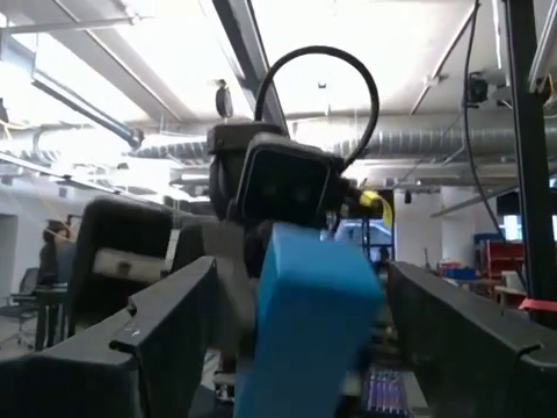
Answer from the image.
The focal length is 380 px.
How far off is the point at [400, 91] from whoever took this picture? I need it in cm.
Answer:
about 389.2 cm
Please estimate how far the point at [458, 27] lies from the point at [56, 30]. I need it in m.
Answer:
about 3.224 m
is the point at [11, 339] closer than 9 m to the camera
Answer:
yes
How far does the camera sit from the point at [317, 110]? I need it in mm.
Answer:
about 4301 mm
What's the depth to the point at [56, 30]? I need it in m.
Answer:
about 2.959 m
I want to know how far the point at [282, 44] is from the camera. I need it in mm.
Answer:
about 3268 mm
